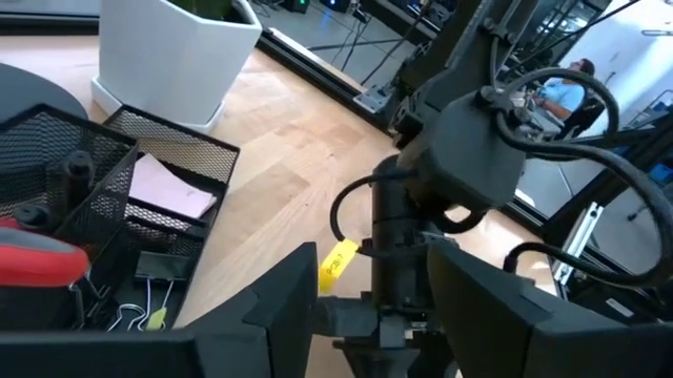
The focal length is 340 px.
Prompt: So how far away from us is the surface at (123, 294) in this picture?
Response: 21.5 centimeters

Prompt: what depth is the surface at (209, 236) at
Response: 28.9 centimeters

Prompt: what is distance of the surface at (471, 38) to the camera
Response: 28.5 centimeters

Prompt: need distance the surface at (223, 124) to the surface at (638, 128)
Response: 60.3 centimeters

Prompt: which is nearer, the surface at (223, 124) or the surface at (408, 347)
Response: the surface at (408, 347)

